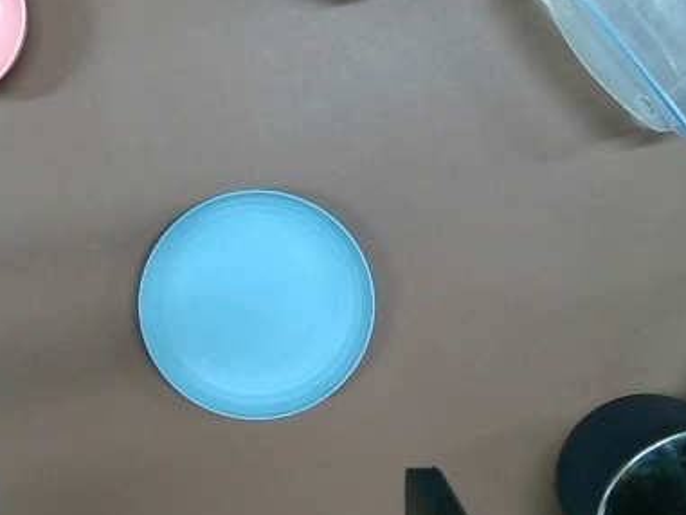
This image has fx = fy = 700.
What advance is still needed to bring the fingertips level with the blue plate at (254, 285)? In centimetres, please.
43.7

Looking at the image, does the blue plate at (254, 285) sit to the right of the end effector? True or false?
true

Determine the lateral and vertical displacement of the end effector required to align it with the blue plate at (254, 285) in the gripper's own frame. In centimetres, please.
right 2.0 / down 4.2

